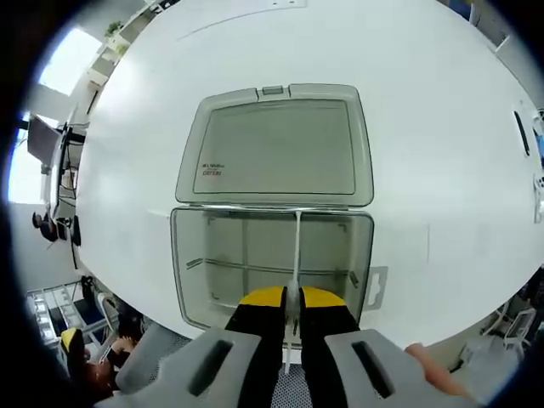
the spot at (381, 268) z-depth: 11 cm
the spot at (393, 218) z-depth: 15 cm
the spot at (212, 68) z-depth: 19 cm
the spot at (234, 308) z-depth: 17 cm
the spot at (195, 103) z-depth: 19 cm
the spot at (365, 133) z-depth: 13 cm
